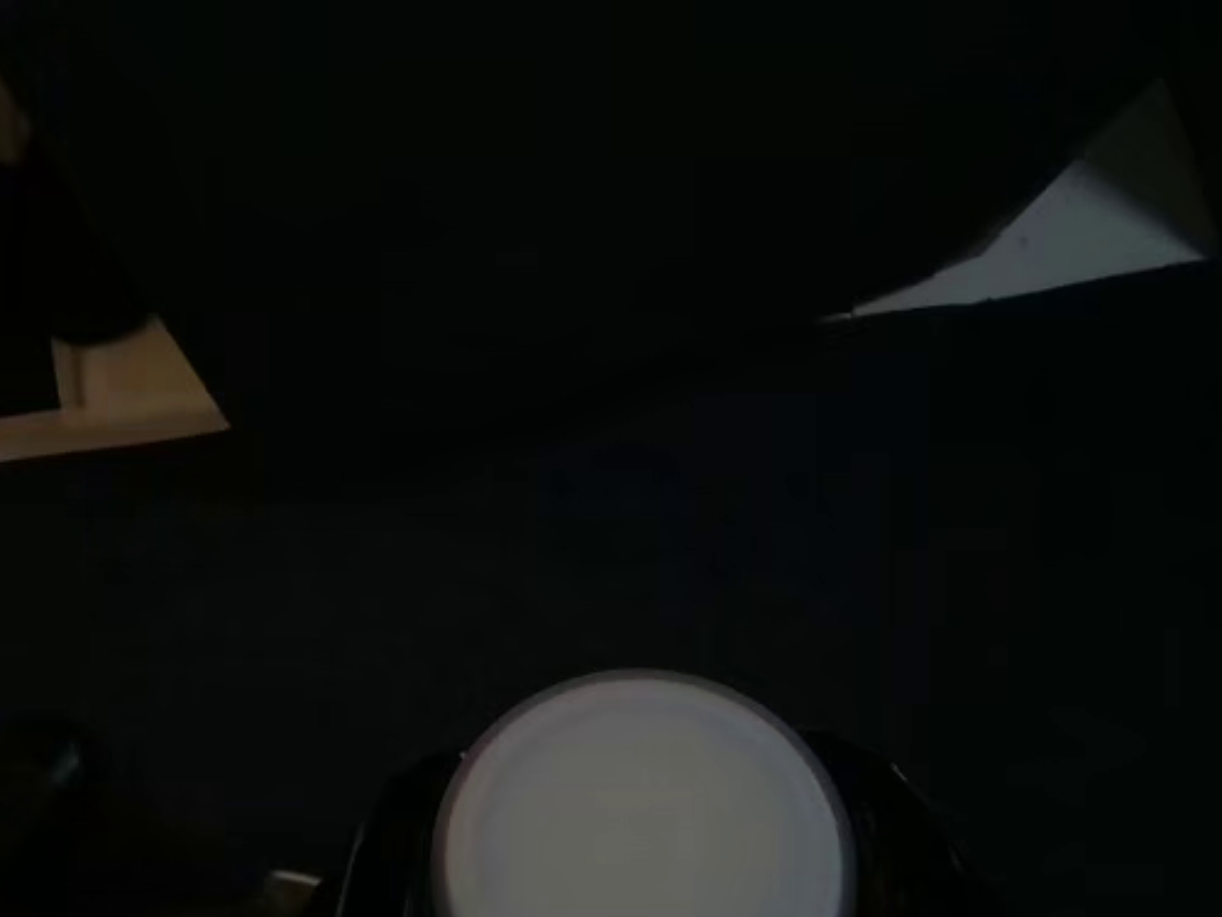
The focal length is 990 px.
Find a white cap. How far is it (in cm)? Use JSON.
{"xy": [643, 844], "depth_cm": 7.8}
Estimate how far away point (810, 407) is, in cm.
70.2
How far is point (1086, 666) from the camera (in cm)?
67.3
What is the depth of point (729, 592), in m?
0.67
